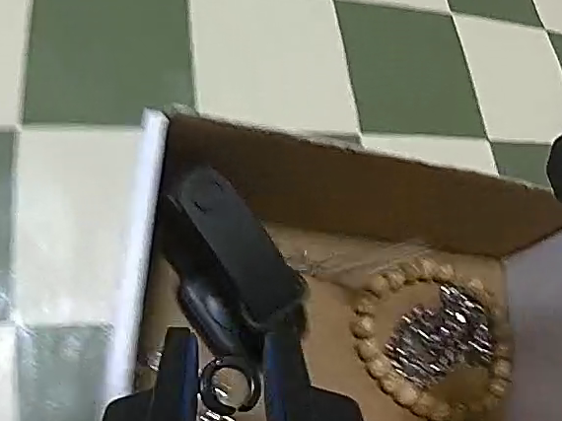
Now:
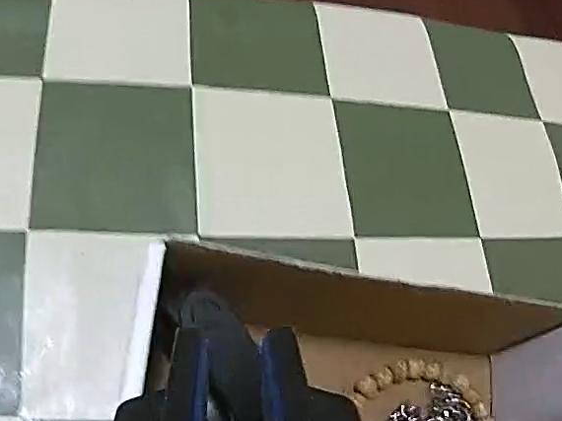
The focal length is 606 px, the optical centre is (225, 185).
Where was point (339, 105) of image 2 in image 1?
[340, 3]
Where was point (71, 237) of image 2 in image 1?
[64, 132]
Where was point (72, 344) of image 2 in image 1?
[67, 244]
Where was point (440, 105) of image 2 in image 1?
[442, 8]
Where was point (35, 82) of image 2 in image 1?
out of view
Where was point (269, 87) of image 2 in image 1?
out of view
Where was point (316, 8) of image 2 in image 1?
out of view
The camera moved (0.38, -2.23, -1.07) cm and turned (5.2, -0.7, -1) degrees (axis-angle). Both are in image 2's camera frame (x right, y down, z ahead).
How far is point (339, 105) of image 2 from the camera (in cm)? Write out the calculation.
Match in image 1: (340, 3)
Lens distortion: too large to triangulate
Estimated depth ≈ 31.1 cm
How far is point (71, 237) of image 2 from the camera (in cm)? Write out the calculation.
Match in image 1: (64, 132)
Lens distortion: small
Without the rotation = (64, 132) rotated by (-5.2, 0.7, 1) degrees = (73, 184)
Shift in y = 184 − 237 = -53 px
Pixels from centre = 184 − 185 = -1 px
Depth = (focal length × move down − pixels from centre × move ahead) / shift = (606 × (-2.23) − (-1) × (-1.07)) / (-53) = (-1351.38 − 1.07) / (-53) = -1352.45 / (-53) = 25.5 cm
